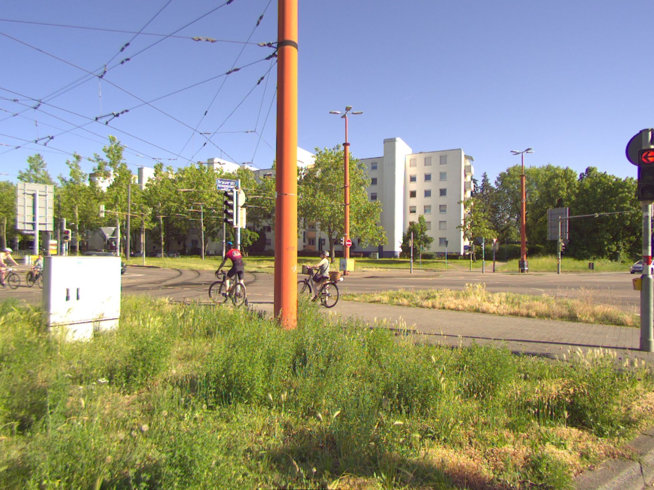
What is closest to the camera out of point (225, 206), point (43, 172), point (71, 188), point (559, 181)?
point (225, 206)

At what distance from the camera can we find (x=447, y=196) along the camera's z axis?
71411 mm

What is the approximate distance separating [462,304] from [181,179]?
57.5m

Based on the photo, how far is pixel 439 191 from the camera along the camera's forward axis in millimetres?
75466

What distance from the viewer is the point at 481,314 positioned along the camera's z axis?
10.1 metres

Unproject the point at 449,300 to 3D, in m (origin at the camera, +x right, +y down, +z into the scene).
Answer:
(3.54, 1.55, 11.89)

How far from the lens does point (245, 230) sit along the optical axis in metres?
72.9

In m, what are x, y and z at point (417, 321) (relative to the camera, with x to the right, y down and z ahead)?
(2.00, 1.62, 9.00)

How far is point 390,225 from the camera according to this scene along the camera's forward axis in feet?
234

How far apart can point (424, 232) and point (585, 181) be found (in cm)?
2742

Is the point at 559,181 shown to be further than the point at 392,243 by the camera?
Yes

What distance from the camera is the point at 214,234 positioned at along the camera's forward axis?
74.9 meters

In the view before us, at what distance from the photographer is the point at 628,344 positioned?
6.96 metres

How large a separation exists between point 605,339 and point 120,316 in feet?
31.4

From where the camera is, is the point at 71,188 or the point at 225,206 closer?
the point at 225,206

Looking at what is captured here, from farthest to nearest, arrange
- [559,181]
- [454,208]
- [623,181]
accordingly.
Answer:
[559,181] → [454,208] → [623,181]

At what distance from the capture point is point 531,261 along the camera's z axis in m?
54.1

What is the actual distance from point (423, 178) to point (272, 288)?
227ft

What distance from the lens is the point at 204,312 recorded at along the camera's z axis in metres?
7.17

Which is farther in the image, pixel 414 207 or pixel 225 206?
pixel 414 207

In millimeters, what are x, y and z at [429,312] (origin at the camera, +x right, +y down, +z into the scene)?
(2534, 1628, 10126)

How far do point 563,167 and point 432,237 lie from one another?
29.1m

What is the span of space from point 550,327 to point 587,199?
61.5 m
